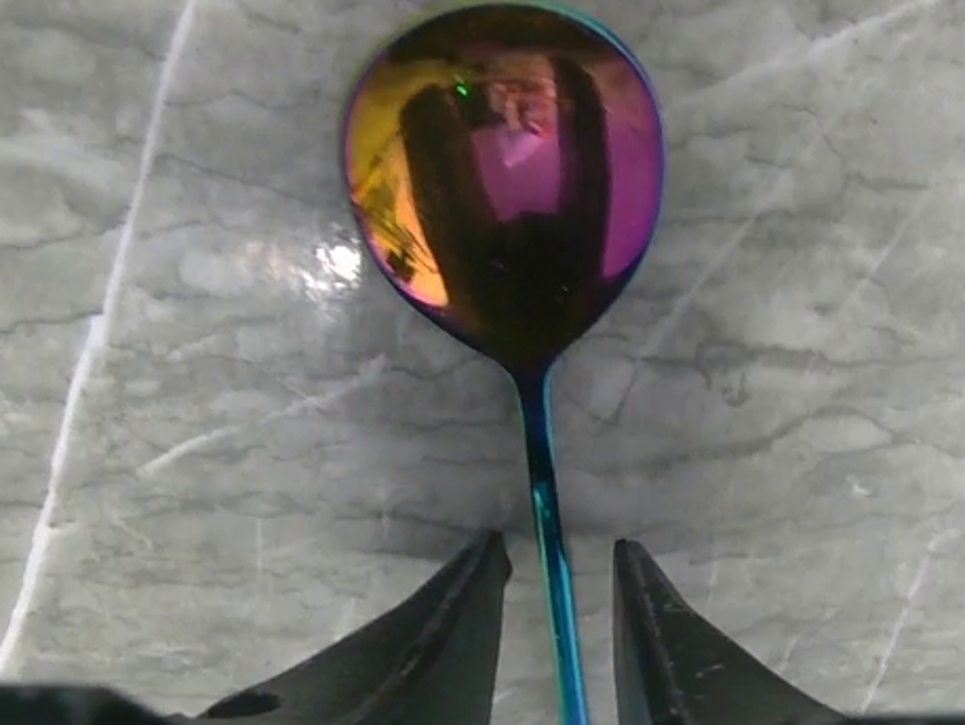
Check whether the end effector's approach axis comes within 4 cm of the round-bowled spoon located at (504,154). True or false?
False.

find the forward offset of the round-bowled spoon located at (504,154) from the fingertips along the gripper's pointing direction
About 0.4 in.

